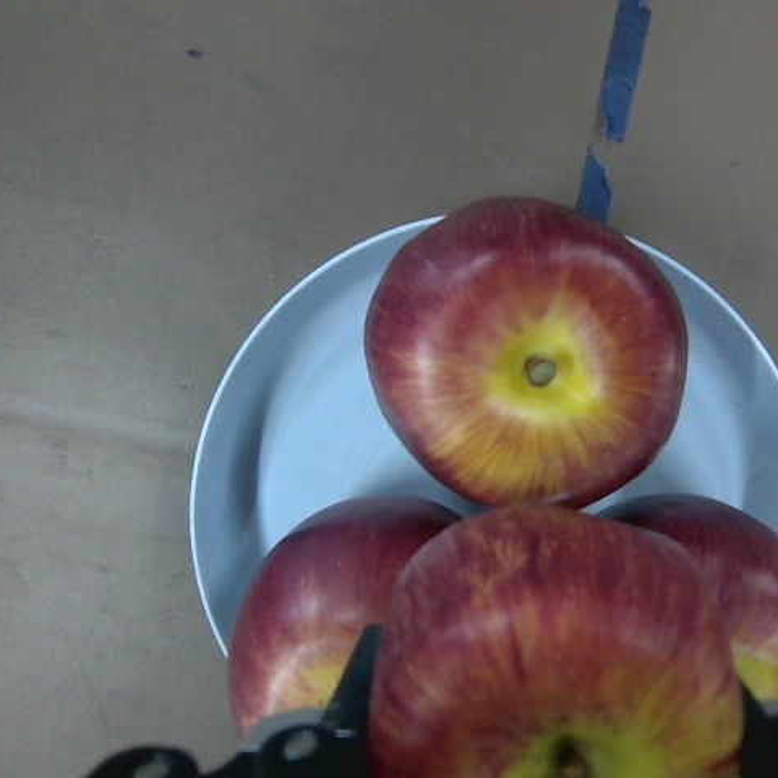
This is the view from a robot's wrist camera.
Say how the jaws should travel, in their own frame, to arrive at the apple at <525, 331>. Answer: Left 0.1cm, up 7.0cm and forward 1.2cm
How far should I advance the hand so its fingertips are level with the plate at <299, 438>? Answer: 8.0cm
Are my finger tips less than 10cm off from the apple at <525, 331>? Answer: Yes
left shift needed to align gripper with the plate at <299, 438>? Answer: Yes
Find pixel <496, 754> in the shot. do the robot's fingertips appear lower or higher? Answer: Higher
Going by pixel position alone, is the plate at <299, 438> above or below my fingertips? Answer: Above
